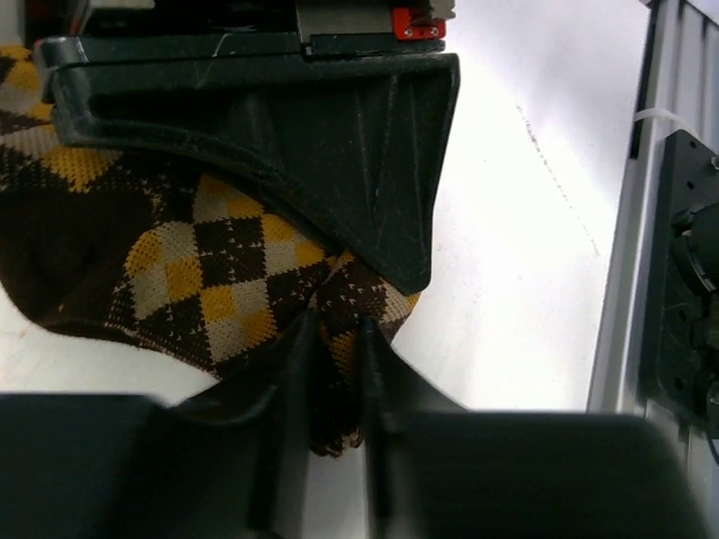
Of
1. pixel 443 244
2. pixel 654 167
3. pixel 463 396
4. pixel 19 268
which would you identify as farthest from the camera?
pixel 654 167

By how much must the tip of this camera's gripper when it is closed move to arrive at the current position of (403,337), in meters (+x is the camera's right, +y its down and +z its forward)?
(0.025, 0.009, 0.033)

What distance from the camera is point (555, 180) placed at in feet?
0.83

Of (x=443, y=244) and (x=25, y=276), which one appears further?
(x=443, y=244)

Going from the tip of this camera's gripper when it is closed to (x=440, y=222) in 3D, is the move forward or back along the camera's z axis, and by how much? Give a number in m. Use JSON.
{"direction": "forward", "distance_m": 0.060}

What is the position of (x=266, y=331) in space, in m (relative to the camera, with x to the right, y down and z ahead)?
(-0.031, 0.020, 0.150)

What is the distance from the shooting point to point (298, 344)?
0.11 m

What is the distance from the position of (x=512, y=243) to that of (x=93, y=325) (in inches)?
7.30

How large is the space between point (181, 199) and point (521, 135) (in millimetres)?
196

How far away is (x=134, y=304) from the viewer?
134 millimetres

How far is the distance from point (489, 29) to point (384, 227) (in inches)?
8.31

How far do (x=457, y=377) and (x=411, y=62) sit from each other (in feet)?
0.41

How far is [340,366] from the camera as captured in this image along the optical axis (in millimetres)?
137

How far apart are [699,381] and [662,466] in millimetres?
252

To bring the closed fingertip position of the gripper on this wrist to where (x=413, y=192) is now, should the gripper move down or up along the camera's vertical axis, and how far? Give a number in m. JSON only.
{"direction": "up", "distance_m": 0.043}

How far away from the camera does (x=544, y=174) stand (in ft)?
0.82

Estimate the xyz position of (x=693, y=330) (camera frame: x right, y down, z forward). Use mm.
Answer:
(181, 31, 234)

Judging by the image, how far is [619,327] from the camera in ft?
0.76

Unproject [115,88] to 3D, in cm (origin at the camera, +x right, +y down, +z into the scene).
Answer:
(-4.4, -3.3, 7.8)

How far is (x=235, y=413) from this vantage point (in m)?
0.07

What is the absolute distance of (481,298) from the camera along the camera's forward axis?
204 millimetres

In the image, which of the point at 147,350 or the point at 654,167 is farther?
the point at 654,167

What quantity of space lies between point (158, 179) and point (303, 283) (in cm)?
6.0

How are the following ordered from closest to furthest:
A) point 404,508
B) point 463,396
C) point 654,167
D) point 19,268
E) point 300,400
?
point 404,508
point 300,400
point 19,268
point 463,396
point 654,167

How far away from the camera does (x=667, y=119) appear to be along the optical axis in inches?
12.46

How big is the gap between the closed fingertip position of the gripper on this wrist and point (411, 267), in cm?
3.1
